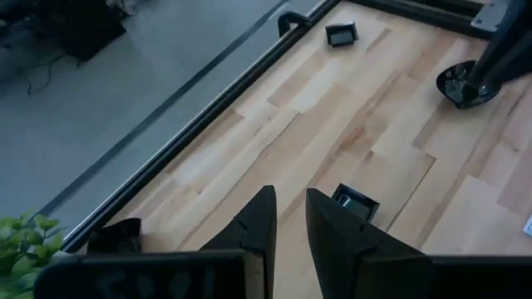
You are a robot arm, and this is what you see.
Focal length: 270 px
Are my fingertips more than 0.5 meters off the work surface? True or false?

false

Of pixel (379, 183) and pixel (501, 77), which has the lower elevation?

pixel (379, 183)

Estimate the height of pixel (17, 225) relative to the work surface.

about 0.104 meters

